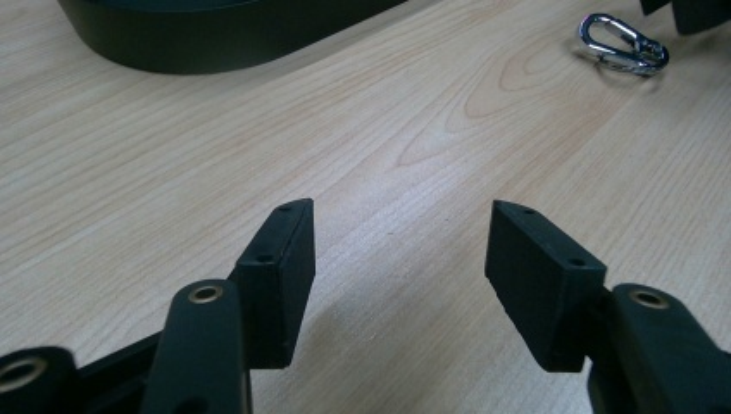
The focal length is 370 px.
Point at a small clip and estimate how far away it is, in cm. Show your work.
Pixel: (643, 61)
Edges: (580, 24), (659, 70)
Apparent size = sqrt((659 - 580)^2 + (70 - 24)^2) = 91 px
Actual size: about 4.6 cm
Depth = focal length * actual size / apparent size = 370 * 4.6 / 91 = 18.7 cm
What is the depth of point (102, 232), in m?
0.131
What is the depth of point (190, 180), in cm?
14.6
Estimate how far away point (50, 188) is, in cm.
14.1
